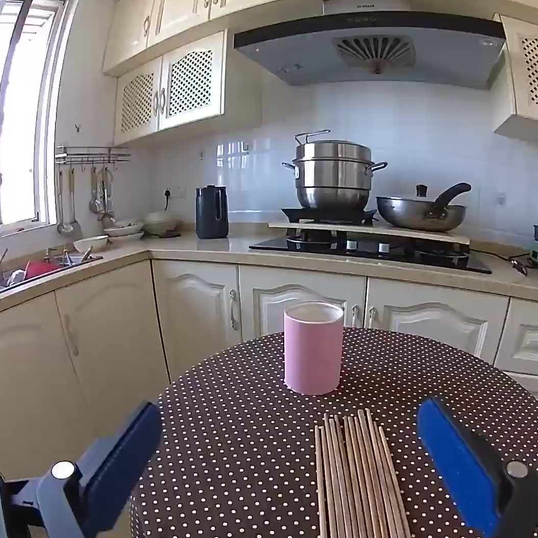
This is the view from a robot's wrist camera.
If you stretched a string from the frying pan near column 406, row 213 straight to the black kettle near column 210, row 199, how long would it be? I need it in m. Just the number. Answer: 0.799
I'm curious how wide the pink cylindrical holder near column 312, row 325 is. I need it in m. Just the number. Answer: 0.078
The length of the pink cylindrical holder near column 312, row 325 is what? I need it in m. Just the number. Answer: 0.135
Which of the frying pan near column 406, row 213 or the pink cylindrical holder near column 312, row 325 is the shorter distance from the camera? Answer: pink cylindrical holder
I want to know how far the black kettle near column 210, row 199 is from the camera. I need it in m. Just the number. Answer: 1.245
